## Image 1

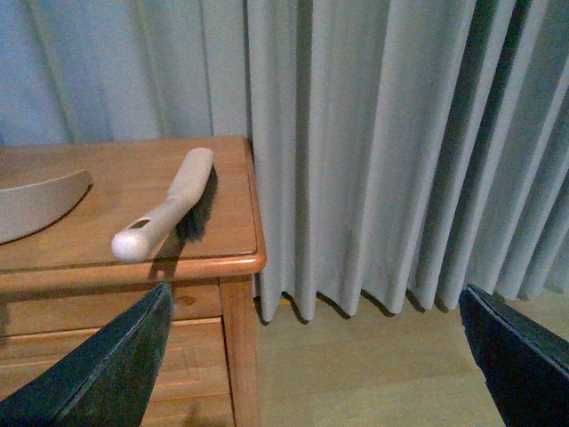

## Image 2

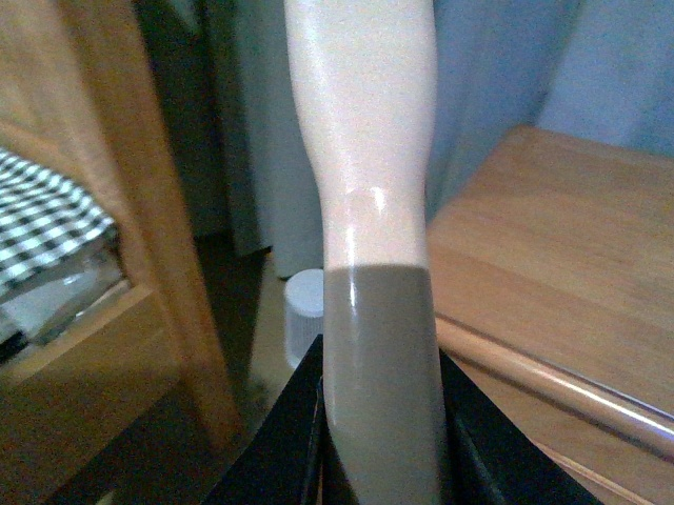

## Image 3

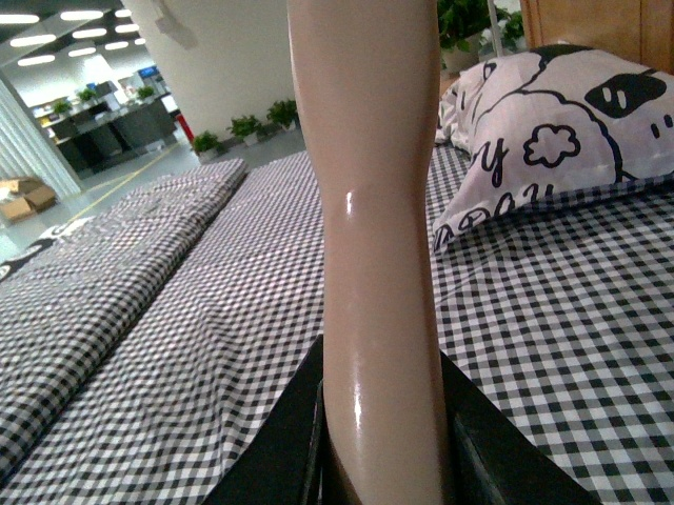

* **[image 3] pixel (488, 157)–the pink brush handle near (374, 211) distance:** 24.5 inches
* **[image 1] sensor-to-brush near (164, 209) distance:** 12.5 inches
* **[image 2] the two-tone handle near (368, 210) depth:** 3.5 inches
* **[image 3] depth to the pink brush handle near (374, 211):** 3.5 inches
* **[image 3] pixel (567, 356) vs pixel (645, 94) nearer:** pixel (567, 356)
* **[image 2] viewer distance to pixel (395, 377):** 3.0 inches
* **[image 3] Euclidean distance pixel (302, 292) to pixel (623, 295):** 18.5 inches
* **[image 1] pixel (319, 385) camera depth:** 33.8 inches
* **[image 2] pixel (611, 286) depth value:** 13.8 inches
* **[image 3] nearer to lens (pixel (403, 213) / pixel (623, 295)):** pixel (403, 213)
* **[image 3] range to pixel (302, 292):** 29.2 inches
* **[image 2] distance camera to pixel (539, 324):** 12.5 inches
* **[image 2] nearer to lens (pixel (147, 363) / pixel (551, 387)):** pixel (551, 387)
